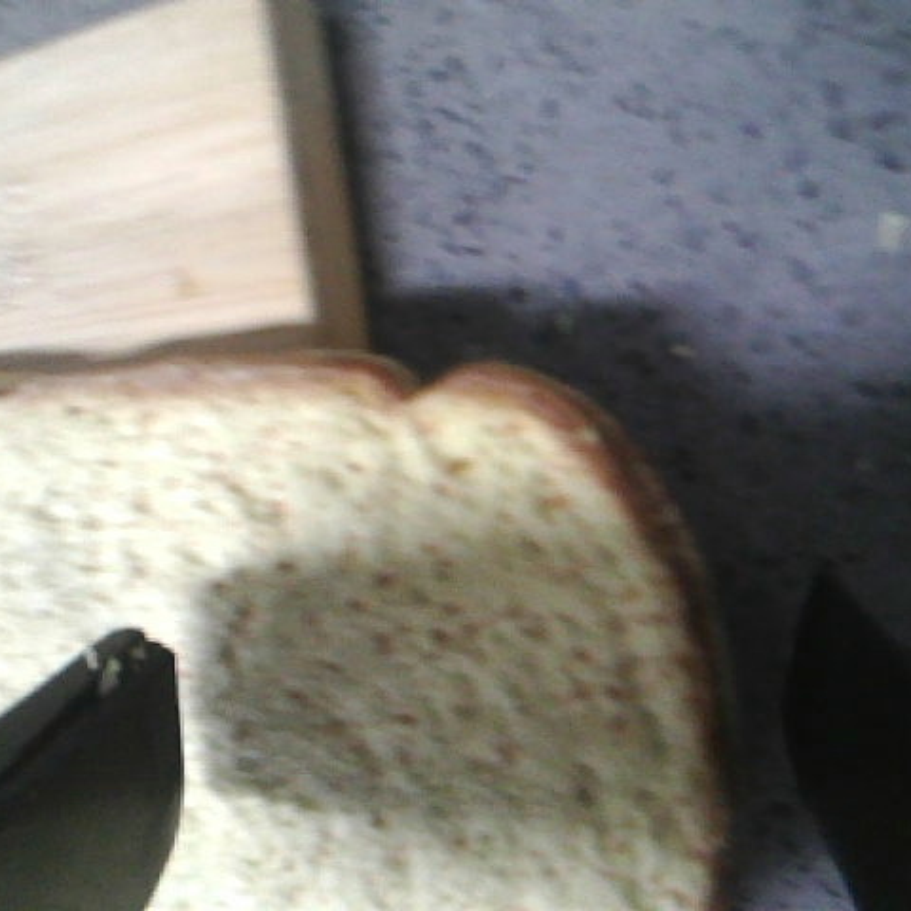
### How much reach is still needed along the approach axis to get level with the bread, in mm? No need to be exact.
7 mm.

### Robot, how far forward along the tool axis is the cutting board at column 114, row 190 from your fingertips, in mm? No need to be exact.
60 mm.

### Find the left/right offset of the bread relative to the tips of the gripper. In mm, please. No need to be exact.
Left 7 mm.

### Checking alignment with the cutting board at column 114, row 190: does the arm go left or right?
Left.

